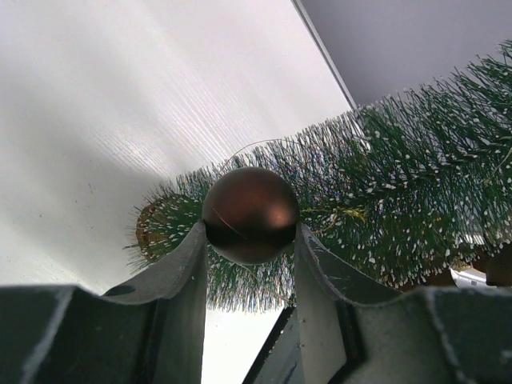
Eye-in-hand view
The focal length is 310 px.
Report the vector from the camera to the brown ball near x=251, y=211 as three numbers in inches, with axes x right, y up, z forward.
[-0.1, -0.3, 5.4]
Give me the signed offset of the tree from the camera along each of the axes x right, y up, z forward, in inches.
[3.0, 0.3, 6.4]
